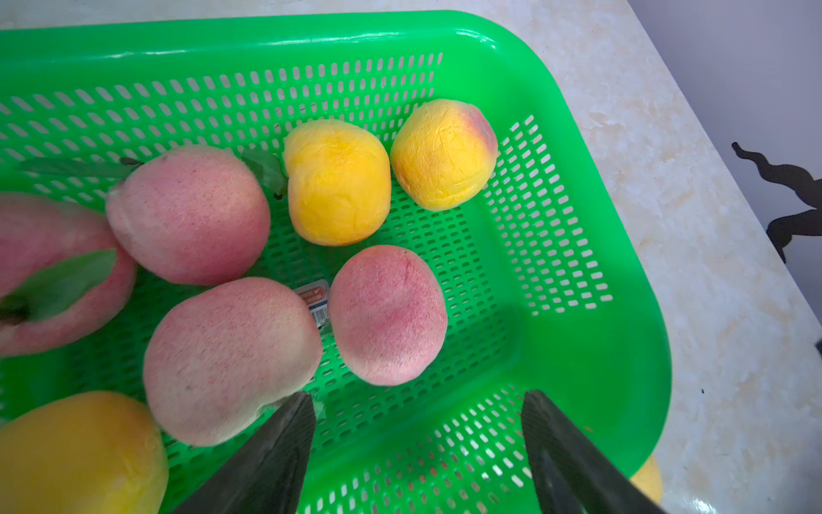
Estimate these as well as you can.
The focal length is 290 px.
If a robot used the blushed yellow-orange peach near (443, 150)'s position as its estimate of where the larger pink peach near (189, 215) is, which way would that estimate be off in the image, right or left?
right

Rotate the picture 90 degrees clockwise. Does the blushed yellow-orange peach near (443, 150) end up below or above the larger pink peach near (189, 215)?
below

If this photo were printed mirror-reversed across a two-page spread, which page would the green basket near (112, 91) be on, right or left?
right

